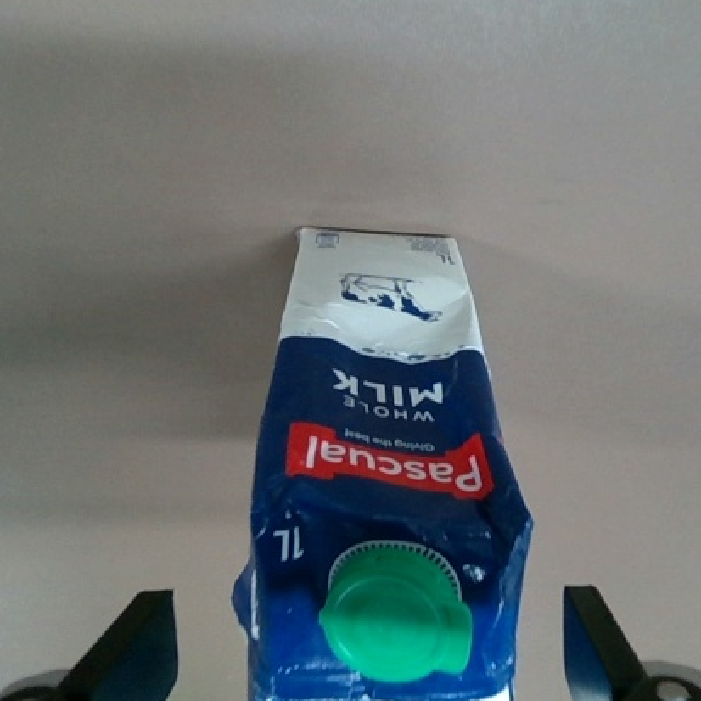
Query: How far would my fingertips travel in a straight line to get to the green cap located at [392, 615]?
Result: It measures 0.9 in.
